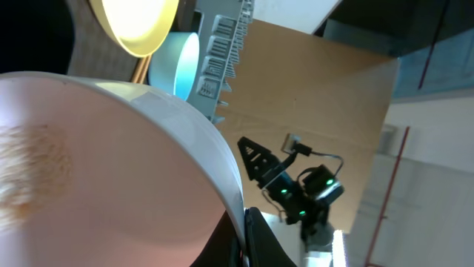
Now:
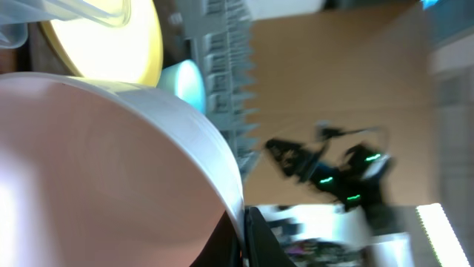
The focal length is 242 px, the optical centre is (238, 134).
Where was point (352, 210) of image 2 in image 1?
[294, 223]
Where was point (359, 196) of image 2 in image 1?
[304, 212]
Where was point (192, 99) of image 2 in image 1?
[184, 73]
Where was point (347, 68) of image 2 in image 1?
[319, 95]
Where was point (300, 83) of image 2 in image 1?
[275, 93]
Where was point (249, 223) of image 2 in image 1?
on the gripper
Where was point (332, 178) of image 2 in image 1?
[287, 190]
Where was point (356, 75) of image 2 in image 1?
[325, 104]
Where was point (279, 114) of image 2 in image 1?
[247, 116]
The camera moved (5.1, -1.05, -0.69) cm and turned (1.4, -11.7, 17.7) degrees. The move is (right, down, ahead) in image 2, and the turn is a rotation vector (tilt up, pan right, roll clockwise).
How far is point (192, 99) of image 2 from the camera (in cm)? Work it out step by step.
In image 1: (184, 73)
Lens distortion: small
Corrected for the turn = (184, 73) rotated by (-1.4, 11.7, -17.7) degrees = (219, 92)
Parallax in x = 219 - 192 = 27 px
Pixels from centre = 219 - 238 = -19 px
Depth = (focal length × move right - pixels from centre × move ahead) / parallax = (242 × 5.1 - (-19) × (-0.69)) / 27 = (1234.2 - 13.11) / 27 = 1221.09 / 27 = 45.2 cm
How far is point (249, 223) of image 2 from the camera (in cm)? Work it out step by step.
In image 1: it moves with the camera, so can't triangulate
Estimated depth ≈ 7.6 cm
